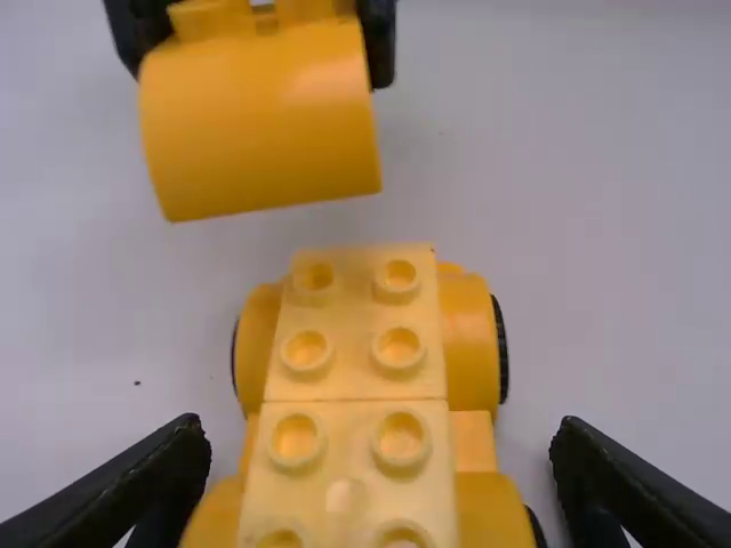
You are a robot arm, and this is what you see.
How much larger is the depth of the spot at pixel column 568, row 246 than that of the spot at pixel column 433, row 309?
(a) 0.063 metres (b) 0.034 metres
a
How much larger is the depth of the spot at pixel column 712, row 129 than that of the spot at pixel column 136, row 61?
(a) 0.069 metres (b) 0.110 metres (c) 0.174 metres (d) 0.275 metres
b
How much larger is the depth of the spot at pixel column 31, row 370 than that of the spot at pixel column 67, row 512?
(a) 0.048 metres (b) 0.019 metres (c) 0.077 metres (d) 0.030 metres
c
Is the spot at pixel column 693, row 21 at less than 0.1 metres from the camera?
(a) No (b) Yes
a
what is distance between the spot at pixel column 693, row 21 and the spot at pixel column 31, row 370
(a) 0.351 metres (b) 0.499 metres
a
If you measured straight from the spot at pixel column 568, row 246 to the spot at pixel column 67, row 512 with a ruler, what would you get?
(a) 0.284 metres (b) 1.109 metres (c) 0.144 metres (d) 0.561 metres
c
In three-dimensional space, how far apart are the spot at pixel column 136, row 61 and the spot at pixel column 433, row 309?
(a) 0.046 metres (b) 0.098 metres (c) 0.067 metres
c
